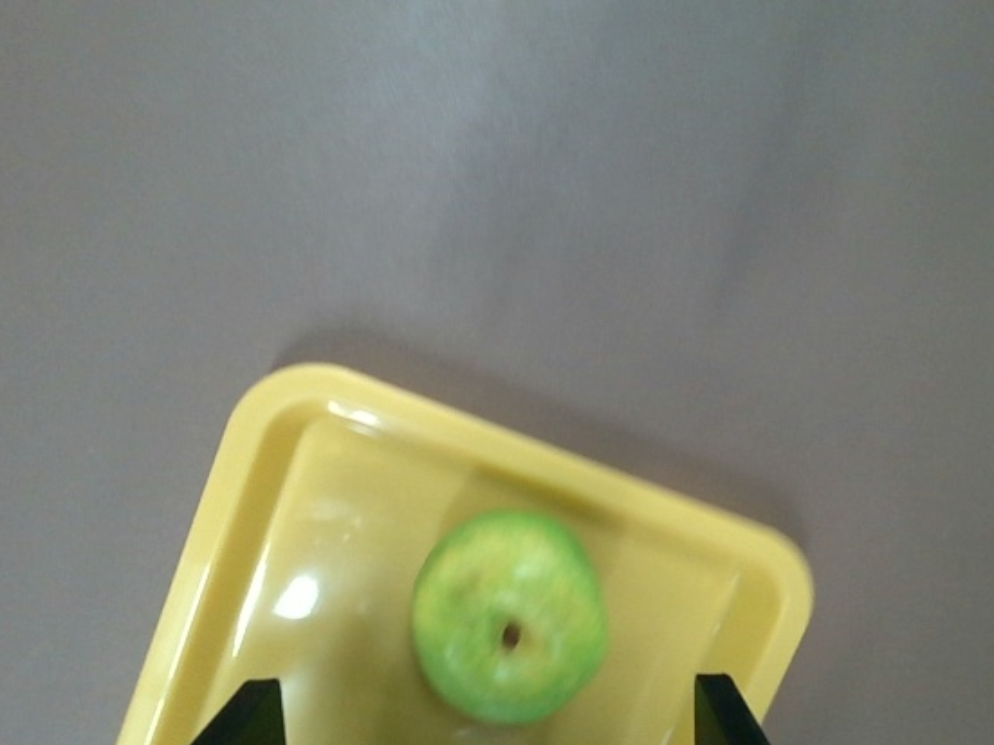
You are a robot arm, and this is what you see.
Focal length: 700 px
From where the fingers are now, what move reaches the shallow rectangular yellow-orange plastic tray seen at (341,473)? Give all three directions. Answer in centimeters.
=> Left 7.3 cm, up 2.7 cm and forward 14.5 cm
My fingers vs the apple: how far apart, left to right, in centimeters?
=> Right 0.2 cm
Along the direction of approach, how far does the apple lie ahead of the tips, in centimeters?
=> About 9.1 cm
